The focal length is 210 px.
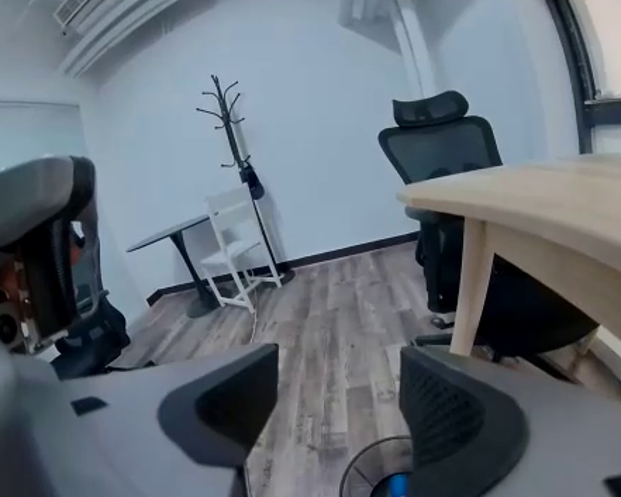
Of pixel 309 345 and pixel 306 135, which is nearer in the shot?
pixel 309 345

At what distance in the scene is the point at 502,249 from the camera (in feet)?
0.628

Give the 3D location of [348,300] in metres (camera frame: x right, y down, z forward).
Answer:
(0.237, 0.333, 1.312)

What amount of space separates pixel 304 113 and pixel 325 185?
599 millimetres

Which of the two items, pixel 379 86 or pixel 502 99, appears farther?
pixel 379 86

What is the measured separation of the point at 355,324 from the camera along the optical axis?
1.086 metres

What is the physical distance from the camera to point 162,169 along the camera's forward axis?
68.46 inches

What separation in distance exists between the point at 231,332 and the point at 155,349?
0.643m

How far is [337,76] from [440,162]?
1251 mm

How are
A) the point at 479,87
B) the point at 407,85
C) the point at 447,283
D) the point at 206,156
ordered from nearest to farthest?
1. the point at 447,283
2. the point at 479,87
3. the point at 407,85
4. the point at 206,156

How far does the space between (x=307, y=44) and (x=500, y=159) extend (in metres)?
1.636

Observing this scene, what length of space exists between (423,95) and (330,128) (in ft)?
2.418

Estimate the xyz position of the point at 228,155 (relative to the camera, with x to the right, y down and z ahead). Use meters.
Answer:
(-0.696, -0.765, 1.653)

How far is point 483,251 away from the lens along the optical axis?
0.233 m

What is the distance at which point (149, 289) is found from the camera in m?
2.316

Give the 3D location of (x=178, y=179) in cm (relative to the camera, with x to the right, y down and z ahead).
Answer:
(-122.3, -61.2, 176.1)

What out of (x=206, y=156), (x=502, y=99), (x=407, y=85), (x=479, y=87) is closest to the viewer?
(x=502, y=99)

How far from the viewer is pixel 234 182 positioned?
5.699ft

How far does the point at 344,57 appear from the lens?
128.6 cm

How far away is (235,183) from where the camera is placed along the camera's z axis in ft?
5.713

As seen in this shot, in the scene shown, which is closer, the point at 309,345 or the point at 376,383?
the point at 376,383

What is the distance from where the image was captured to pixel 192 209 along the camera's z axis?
6.108 ft

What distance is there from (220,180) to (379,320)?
1644mm
